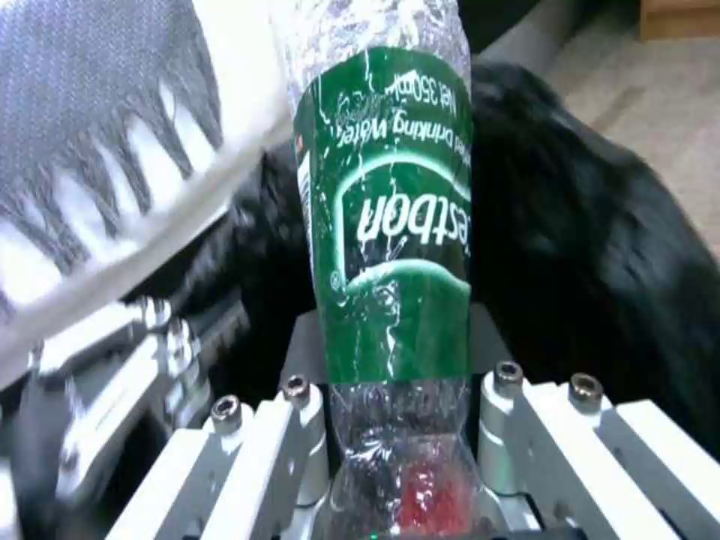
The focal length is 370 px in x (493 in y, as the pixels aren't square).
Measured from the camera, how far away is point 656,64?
0.90 meters

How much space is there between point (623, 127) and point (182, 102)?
0.86m

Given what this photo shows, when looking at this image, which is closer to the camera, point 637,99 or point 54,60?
point 54,60

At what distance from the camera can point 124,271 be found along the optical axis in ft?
1.67

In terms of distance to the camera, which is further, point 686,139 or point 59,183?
point 686,139

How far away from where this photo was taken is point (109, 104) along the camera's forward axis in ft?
1.49

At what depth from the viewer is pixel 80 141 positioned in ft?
1.46

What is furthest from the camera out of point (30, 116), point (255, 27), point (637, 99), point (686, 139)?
point (637, 99)

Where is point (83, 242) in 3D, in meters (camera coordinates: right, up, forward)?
(-0.345, 0.022, 0.460)

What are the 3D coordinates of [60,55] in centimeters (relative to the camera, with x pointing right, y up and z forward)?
(-35.0, 18.5, 43.0)

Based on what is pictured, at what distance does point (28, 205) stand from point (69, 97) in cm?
10.7

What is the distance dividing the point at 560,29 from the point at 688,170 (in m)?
0.61

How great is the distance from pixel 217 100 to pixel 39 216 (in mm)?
235

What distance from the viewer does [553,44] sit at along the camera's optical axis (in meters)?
1.08

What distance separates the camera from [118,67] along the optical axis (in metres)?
0.45

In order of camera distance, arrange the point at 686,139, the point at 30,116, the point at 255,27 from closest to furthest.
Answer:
the point at 30,116
the point at 255,27
the point at 686,139

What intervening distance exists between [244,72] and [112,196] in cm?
21.0

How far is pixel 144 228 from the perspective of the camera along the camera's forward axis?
494 millimetres

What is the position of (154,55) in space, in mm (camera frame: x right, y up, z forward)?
(-260, 201, 466)

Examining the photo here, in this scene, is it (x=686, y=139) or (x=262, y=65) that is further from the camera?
(x=686, y=139)

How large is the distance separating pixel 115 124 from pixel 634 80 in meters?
1.08

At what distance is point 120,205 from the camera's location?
1.549ft

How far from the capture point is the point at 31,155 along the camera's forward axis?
42.7cm
